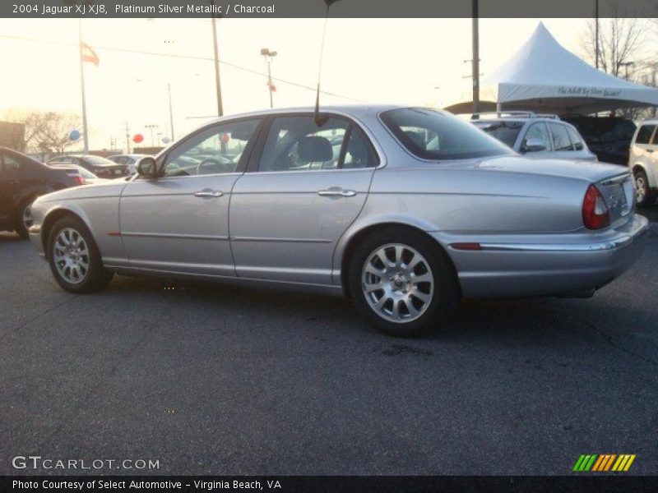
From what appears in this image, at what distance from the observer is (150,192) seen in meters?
5.49

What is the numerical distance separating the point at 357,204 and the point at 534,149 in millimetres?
3421

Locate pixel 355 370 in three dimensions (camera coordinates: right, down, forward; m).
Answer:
(0.15, 0.69, 3.88)

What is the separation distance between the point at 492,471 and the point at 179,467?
1.24 meters

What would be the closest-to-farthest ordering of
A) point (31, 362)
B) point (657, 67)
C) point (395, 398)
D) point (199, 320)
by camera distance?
point (395, 398)
point (31, 362)
point (199, 320)
point (657, 67)

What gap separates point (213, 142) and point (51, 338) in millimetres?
1881

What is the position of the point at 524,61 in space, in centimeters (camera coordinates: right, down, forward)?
(519, -493, 1850)

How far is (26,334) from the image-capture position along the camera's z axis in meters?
4.81

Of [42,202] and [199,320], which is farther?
[42,202]

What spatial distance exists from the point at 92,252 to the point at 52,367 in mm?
1988

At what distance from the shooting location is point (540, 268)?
158 inches

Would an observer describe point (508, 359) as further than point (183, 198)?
No

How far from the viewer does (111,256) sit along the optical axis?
5789 millimetres

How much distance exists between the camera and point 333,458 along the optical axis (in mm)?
2838

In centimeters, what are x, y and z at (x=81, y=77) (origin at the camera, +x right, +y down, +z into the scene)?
(-1232, -843, 3469)

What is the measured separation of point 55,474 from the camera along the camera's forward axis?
2.78 metres

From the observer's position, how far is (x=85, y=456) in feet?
9.58

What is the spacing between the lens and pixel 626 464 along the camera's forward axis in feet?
8.89

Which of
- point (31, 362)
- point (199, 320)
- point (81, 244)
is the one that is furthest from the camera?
point (81, 244)

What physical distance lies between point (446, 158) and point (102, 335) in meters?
2.59

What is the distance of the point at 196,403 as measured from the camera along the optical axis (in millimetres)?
3463

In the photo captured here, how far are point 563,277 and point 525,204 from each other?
0.47 m

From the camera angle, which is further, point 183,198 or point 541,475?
point 183,198
